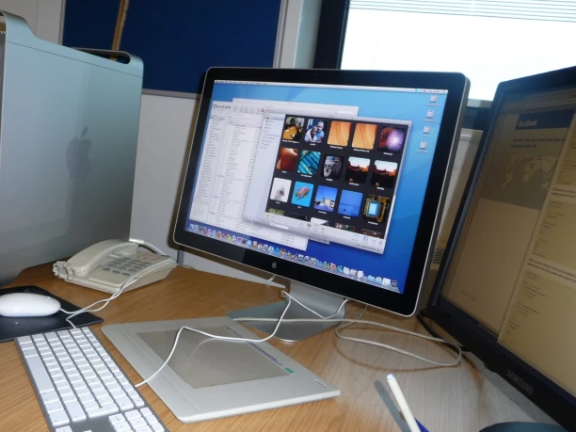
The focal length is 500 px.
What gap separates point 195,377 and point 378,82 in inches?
20.3

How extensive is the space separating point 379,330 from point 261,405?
1.35ft

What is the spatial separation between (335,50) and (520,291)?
3.27 ft

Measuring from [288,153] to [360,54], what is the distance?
2.33ft

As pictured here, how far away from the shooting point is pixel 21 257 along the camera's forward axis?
855mm

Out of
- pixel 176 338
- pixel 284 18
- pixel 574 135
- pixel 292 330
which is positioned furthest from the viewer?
pixel 284 18

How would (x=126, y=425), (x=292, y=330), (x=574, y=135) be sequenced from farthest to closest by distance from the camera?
(x=292, y=330)
(x=574, y=135)
(x=126, y=425)

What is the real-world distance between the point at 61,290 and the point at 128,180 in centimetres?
34

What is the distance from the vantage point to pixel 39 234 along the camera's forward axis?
0.89m

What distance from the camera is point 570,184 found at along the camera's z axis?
558 millimetres

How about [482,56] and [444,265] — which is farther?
[482,56]

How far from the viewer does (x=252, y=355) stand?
0.71 metres

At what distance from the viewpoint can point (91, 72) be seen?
0.96m

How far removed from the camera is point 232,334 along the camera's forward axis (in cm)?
78

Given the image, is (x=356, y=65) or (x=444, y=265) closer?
(x=444, y=265)

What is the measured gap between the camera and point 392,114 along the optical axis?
2.55ft

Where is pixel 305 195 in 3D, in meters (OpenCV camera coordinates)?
(0.03, -0.03, 0.83)

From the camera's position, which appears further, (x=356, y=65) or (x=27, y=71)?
(x=356, y=65)

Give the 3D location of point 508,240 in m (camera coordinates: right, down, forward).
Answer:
(0.28, 0.03, 0.64)

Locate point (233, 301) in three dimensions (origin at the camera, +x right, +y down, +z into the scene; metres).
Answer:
(-0.11, 0.17, 0.97)

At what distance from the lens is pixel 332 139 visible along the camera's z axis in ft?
2.70

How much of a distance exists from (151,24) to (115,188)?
54 cm

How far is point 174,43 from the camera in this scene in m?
1.36
